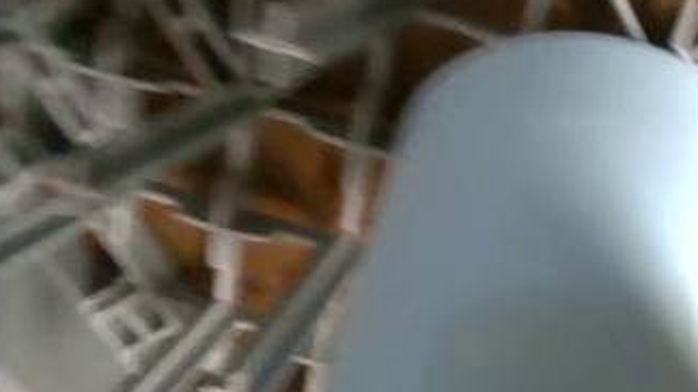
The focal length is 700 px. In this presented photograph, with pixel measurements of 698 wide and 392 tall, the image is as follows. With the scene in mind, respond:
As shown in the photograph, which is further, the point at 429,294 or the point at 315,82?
the point at 315,82

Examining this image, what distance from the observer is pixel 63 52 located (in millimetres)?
227

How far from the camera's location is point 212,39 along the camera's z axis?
0.687 ft

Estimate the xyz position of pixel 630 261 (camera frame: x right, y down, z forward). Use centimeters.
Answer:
(3.8, 0.9, 9.0)

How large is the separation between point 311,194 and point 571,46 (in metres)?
0.12

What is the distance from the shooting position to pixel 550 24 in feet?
0.59

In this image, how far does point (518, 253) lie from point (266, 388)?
0.10 meters

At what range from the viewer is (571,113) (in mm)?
102

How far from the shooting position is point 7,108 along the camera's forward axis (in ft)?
0.79

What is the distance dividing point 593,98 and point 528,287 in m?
0.03

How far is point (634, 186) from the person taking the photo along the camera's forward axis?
0.10 metres

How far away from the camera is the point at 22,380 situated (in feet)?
0.75

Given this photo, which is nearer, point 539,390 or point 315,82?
point 539,390

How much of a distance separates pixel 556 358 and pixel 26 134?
0.678 feet

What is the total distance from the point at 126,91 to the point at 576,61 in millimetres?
150

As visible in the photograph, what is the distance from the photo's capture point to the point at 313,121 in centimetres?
20.7

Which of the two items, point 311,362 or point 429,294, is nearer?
point 429,294

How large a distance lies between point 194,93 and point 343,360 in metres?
0.14

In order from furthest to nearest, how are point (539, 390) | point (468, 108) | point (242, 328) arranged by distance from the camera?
1. point (242, 328)
2. point (468, 108)
3. point (539, 390)

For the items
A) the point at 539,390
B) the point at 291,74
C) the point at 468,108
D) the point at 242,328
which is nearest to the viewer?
the point at 539,390

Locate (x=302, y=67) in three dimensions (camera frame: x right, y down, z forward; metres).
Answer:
(-0.012, -0.036, 0.203)

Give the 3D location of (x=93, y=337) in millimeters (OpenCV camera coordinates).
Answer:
(-87, 49, 254)

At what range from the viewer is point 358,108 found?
20.3 centimetres
